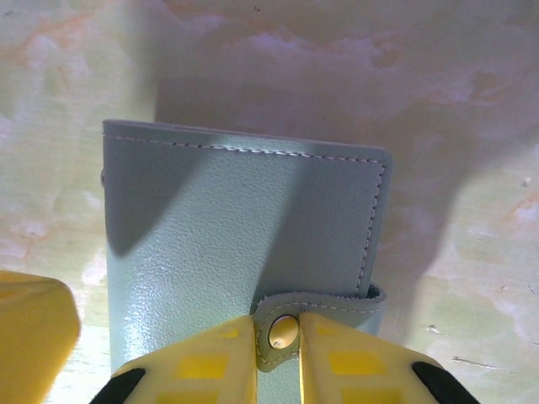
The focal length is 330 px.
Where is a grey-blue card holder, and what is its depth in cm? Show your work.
Position in the image: (231, 225)
Edge pixels: (108, 255), (370, 277)
Span in pixels = sqrt((370 - 108)**2 + (277 - 255)**2) = 263 px
Real span ~ 7.1 cm
Distance = focal length * real span / span in pixels = 330 * 7.1 / 263 = 8.9 cm
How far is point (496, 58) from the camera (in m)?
0.090
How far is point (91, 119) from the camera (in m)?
0.099
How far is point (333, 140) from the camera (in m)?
0.097
